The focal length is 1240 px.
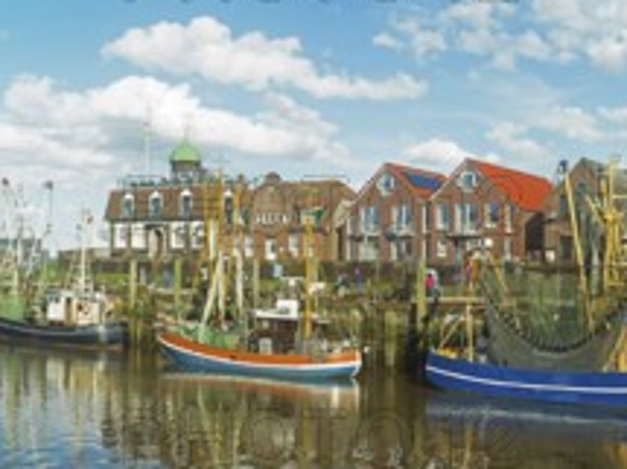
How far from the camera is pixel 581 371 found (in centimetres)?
4191

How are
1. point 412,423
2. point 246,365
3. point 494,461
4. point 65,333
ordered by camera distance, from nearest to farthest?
point 494,461, point 412,423, point 246,365, point 65,333

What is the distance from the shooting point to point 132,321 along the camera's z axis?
68.1 meters

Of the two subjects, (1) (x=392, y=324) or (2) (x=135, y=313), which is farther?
(2) (x=135, y=313)

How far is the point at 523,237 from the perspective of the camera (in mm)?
78018

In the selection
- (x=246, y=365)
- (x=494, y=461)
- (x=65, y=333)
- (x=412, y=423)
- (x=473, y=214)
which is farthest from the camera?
(x=473, y=214)

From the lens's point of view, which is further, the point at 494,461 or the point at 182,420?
the point at 182,420

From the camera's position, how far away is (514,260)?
72.8 metres

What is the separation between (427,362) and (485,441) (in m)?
13.2

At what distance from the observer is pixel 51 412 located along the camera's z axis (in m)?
41.2

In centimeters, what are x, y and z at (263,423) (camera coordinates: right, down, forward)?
(-150, 583, 3831)

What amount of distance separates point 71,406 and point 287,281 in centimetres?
2949

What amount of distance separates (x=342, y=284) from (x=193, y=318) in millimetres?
10193

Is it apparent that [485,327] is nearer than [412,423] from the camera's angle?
No

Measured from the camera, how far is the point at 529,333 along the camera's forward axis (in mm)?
45917

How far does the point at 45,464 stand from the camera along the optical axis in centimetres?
3110

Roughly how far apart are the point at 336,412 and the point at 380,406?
1904 mm

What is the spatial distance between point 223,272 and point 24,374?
10877 mm

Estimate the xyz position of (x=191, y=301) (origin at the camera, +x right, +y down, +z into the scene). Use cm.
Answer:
(-661, 365, 6820)

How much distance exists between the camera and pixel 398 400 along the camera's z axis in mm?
43299

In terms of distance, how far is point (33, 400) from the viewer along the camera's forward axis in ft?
147

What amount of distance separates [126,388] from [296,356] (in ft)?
22.0

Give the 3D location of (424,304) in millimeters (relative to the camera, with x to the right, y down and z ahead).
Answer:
(4808, 3029, 53410)
